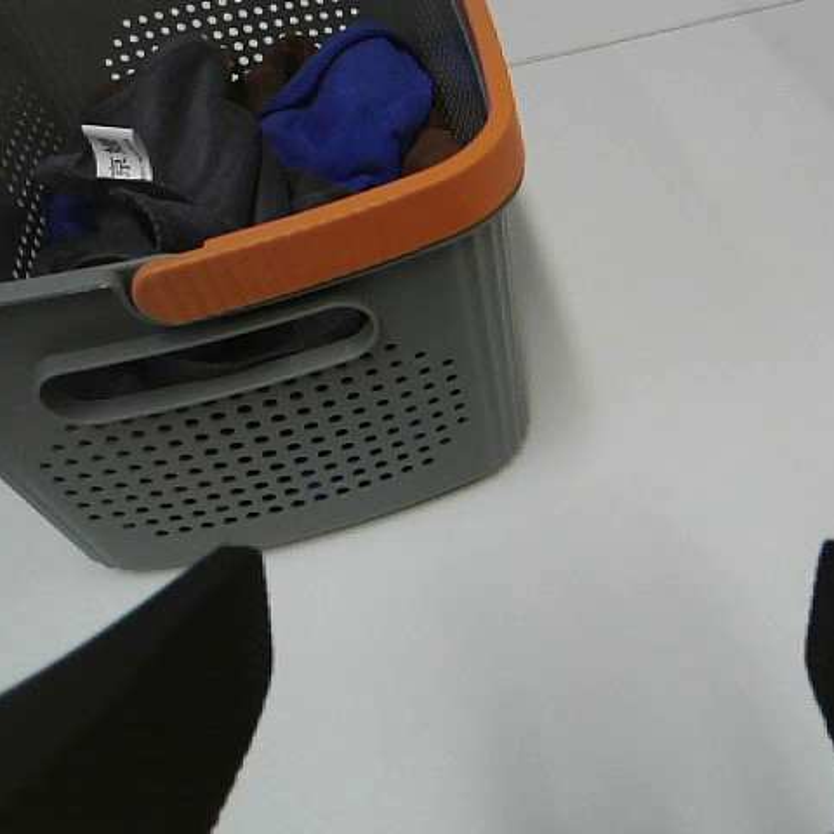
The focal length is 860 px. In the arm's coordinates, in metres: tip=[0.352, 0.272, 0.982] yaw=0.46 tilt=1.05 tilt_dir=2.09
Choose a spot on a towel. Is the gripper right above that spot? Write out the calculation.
Towel: pixel (202, 148)
Spot straight below the gripper: below the image
Error right in the image: about -0.204 m
Error up in the image: about 0.360 m
Image right, in the arm's axes = (cos(yaw), sin(yaw)) = (cos(0.46), sin(0.46)) = (0.896, 0.444)
Image up, in the arm's axes = (-sin(yaw), cos(yaw)) = (-0.444, 0.896)
Move = error right * image right + error up * image up = -0.204 * (0.896, 0.444) + 0.360 * (-0.444, 0.896) = (-0.343, 0.232) m
New position = tip + move = (0.352, 0.272) + (-0.343, 0.232) = (0.009, 0.504) m
Distance to move = sqrt((-0.343)^2 + 0.232^2) = 0.414 m
Lined up (within 0.02 m)? 0.414 >= 0.02, so no
